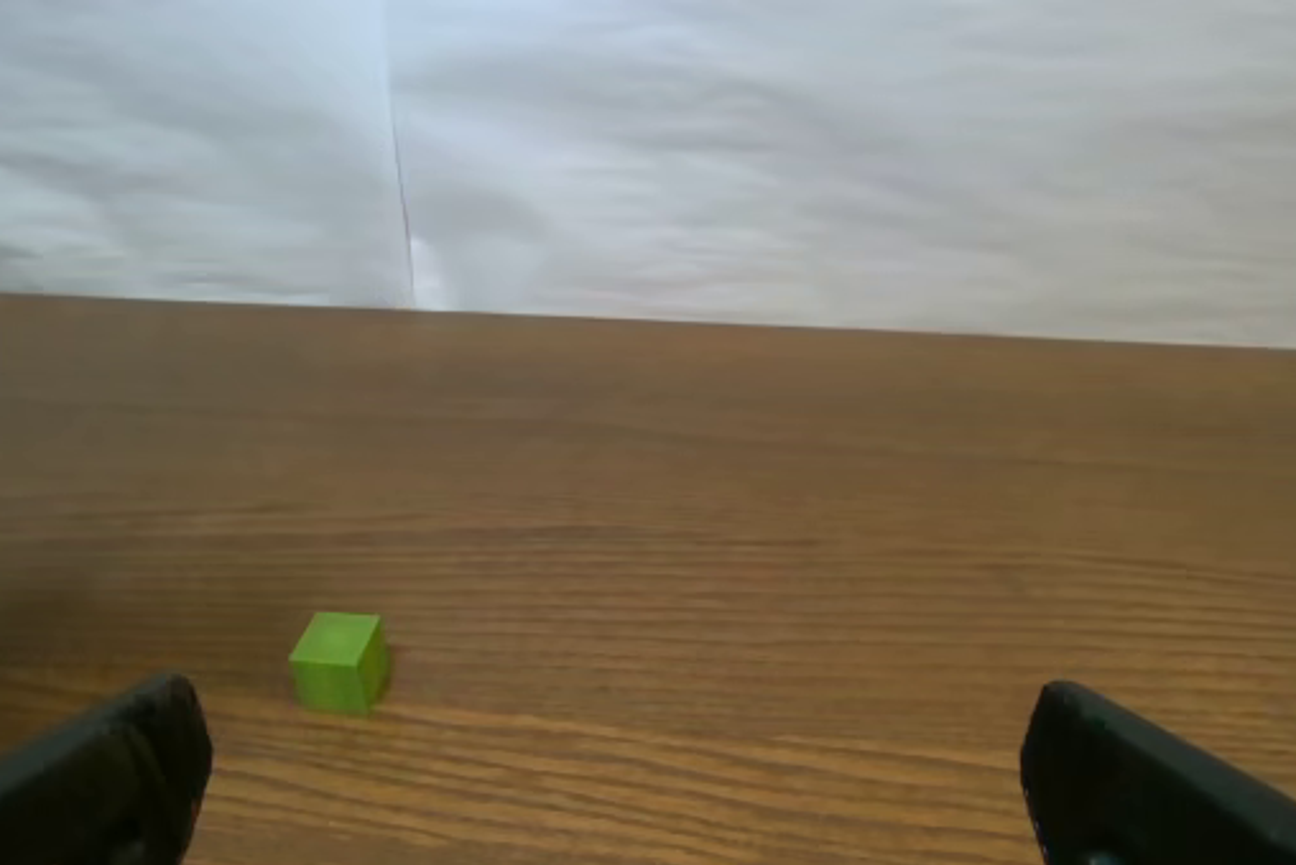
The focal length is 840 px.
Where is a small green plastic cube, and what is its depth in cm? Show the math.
Location: (340, 654)
Endpoints: (338, 613), (338, 710)
Apparent size = 710 - 613 = 97 px
True size: about 3.6 cm
Depth = focal length * true size / apparent size = 840 * 3.6 / 97 = 31.2 cm
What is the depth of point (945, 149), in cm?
54.7
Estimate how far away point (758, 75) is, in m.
0.54
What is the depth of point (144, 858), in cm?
8.6
